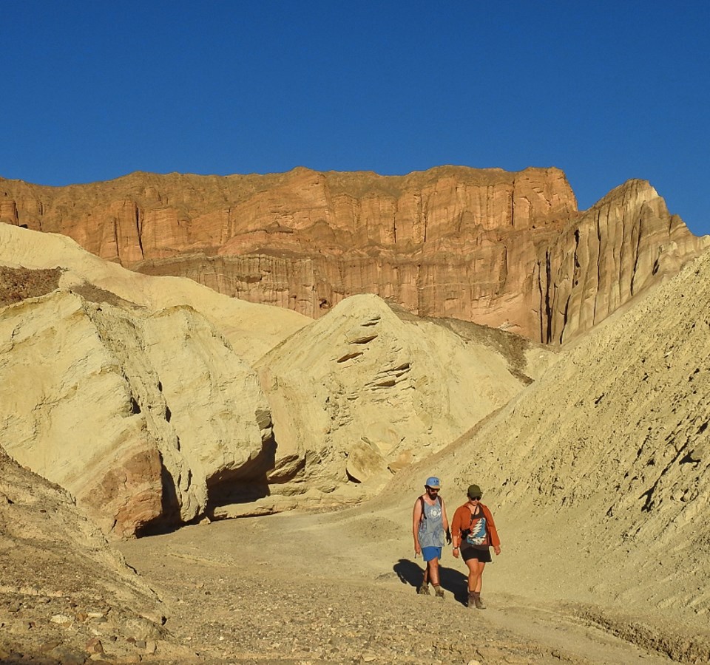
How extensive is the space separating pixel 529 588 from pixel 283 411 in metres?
12.0

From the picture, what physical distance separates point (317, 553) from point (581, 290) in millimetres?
66808

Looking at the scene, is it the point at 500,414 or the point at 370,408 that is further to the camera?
the point at 370,408

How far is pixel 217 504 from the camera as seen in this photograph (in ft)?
59.6

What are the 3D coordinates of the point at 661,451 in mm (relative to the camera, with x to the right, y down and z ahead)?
(3937, 1534, 10773)

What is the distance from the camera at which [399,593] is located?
30.6 ft

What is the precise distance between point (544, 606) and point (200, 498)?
8.91 meters

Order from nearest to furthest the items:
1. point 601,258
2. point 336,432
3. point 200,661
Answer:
1. point 200,661
2. point 336,432
3. point 601,258

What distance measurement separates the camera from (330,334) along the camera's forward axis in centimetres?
2488

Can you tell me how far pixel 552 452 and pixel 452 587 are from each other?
15.9 feet

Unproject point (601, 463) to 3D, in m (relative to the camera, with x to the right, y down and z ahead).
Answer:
(3.57, 1.90, 12.13)

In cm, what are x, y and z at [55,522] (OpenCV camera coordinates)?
(-285, 181, 797)

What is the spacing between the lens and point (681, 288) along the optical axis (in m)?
15.1

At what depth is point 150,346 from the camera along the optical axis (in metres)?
17.1

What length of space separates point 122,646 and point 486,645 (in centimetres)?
285

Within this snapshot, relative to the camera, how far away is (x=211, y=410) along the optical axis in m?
17.1

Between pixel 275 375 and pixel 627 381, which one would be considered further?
pixel 275 375

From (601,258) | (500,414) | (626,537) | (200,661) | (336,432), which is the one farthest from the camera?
(601,258)

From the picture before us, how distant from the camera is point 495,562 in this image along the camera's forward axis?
437 inches

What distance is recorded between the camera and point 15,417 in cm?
1352

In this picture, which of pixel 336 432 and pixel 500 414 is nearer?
pixel 500 414

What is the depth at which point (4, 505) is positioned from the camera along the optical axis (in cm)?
784

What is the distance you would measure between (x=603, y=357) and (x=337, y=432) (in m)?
8.86
